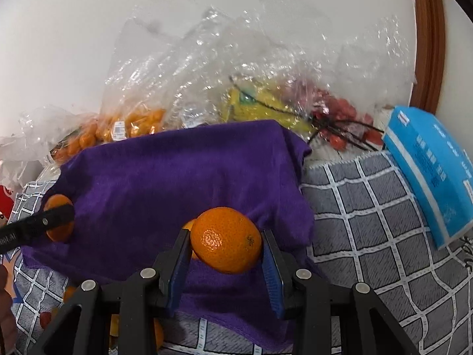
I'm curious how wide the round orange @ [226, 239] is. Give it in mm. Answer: 42 mm.
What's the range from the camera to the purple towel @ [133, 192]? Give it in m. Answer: 0.240 m.
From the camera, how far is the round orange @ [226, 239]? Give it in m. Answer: 0.103 m.
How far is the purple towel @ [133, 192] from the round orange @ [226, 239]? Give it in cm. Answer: 18.2 cm.
